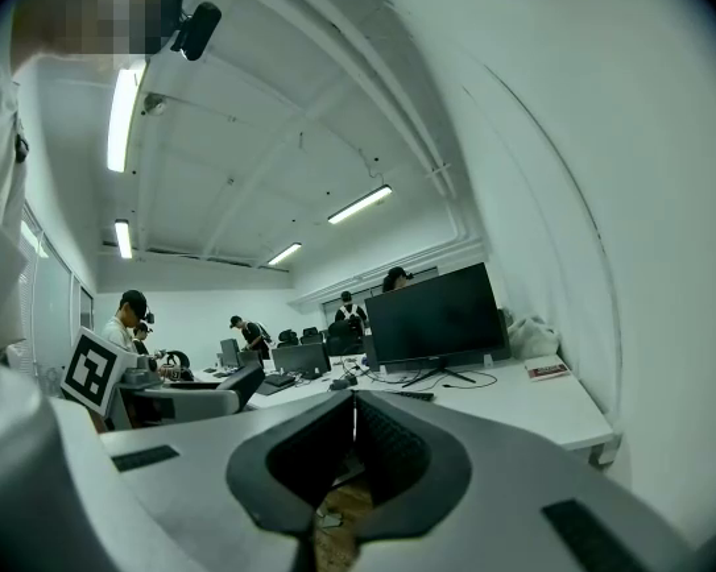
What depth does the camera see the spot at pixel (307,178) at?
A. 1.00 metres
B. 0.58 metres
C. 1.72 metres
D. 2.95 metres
D
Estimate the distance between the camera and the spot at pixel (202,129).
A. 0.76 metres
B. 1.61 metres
B
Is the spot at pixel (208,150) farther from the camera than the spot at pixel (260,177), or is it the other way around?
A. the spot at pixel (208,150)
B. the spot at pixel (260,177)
B
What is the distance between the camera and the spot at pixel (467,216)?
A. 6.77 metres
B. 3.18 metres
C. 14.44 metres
B
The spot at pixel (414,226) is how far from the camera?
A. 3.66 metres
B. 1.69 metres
A
